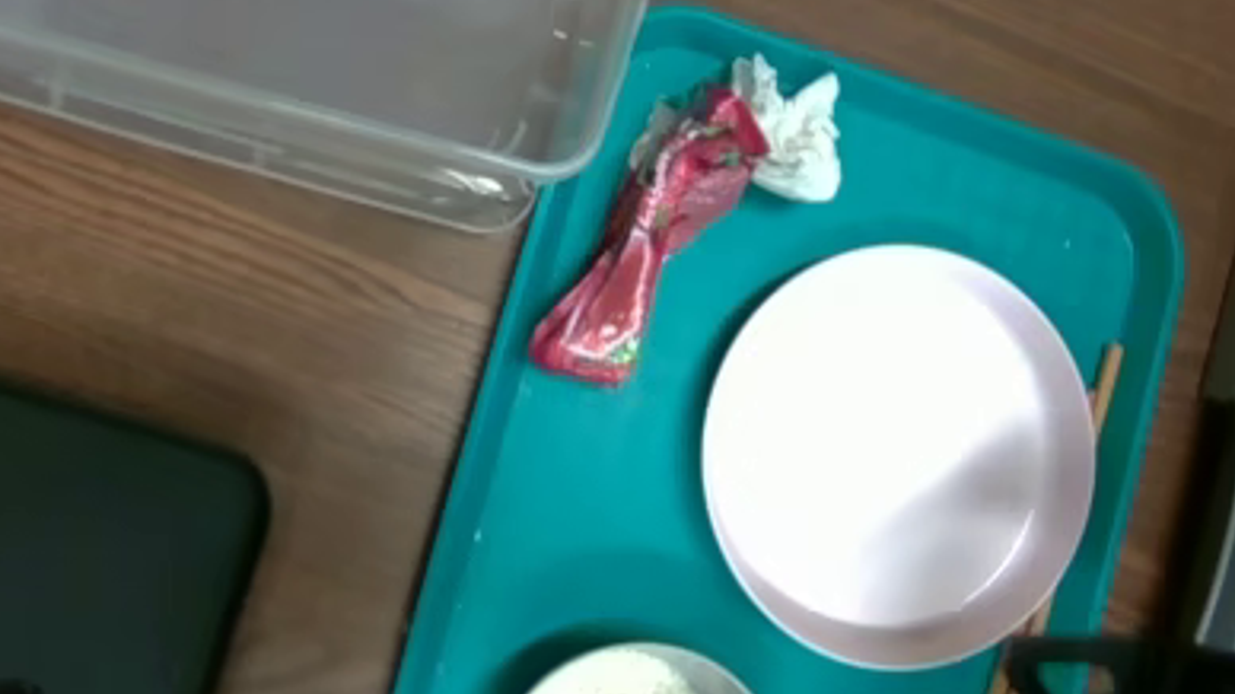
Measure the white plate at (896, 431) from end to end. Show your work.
Actual size ≈ 18.8 cm
Edges: (899, 246), (899, 666)
Apparent size = 666 - 246 = 420 px
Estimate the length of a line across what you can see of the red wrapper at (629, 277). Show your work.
Actual size ≈ 13.1 cm
Edges: (570, 373), (739, 100)
Apparent size = √((739 - 570)² + (373 - 100)²) = 321 px
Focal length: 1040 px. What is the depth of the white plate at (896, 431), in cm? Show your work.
Distance = focal length · actual size / apparent size = 1040 · 18.8 / 420 = 46.6 cm
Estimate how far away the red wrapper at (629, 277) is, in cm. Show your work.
Distance = focal length · actual size / apparent size = 1040 · 13.1 / 321 = 42.4 cm
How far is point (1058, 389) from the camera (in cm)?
47.7
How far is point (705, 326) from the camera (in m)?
0.465
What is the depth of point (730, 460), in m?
0.455
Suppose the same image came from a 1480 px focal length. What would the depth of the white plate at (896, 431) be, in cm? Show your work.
Distance = focal length · actual size / apparent size = 1480 · 18.8 / 420 = 66.2 cm
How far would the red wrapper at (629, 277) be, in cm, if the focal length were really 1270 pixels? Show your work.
Distance = focal length · actual size / apparent size = 1270 · 13.1 / 321 = 51.8 cm
